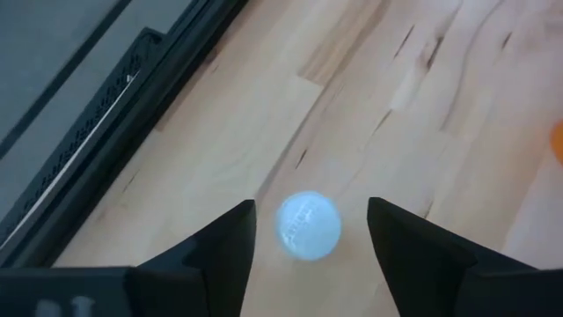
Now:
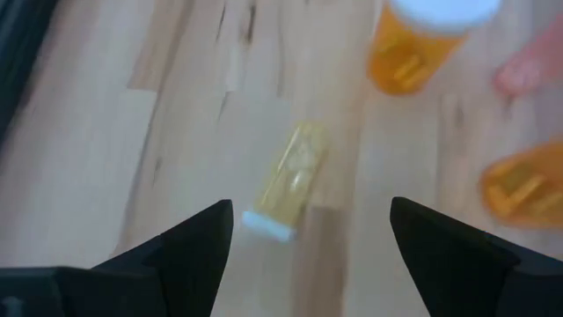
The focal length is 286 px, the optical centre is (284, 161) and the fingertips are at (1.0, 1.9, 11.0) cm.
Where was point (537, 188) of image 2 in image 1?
out of view
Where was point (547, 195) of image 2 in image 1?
out of view
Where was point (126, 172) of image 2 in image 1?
[273, 149]
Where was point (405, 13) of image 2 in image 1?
out of view
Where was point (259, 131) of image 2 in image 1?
[413, 157]
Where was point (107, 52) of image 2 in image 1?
[290, 37]
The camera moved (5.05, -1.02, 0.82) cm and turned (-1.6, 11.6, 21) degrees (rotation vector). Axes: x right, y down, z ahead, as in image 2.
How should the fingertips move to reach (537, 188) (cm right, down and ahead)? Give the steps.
In image 1: out of view, so can't triangulate
Estimated depth ≈ 14.6 cm
Right of the camera ≈ 13.1 cm
Down from the camera ≈ 1.4 cm
From the fingertips = (right, down, depth) − fingertips = (13.1, 1.4, 14.6) − (1.0, 1.9, 11.0) = (12.1, -0.5, 3.6) cm
Would the fingertips close on that exact spot? no
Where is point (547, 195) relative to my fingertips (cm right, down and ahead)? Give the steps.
In image 1: out of view, so can't triangulate
Estimated depth ≈ 14.4 cm
Right of the camera ≈ 13.4 cm
Down from the camera ≈ 1.7 cm
From the fingertips = (right, down, depth) − fingertips = (13.4, 1.7, 14.4) − (1.0, 1.9, 11.0) = (12.4, -0.2, 3.4) cm
Would the fingertips close on that exact spot? no
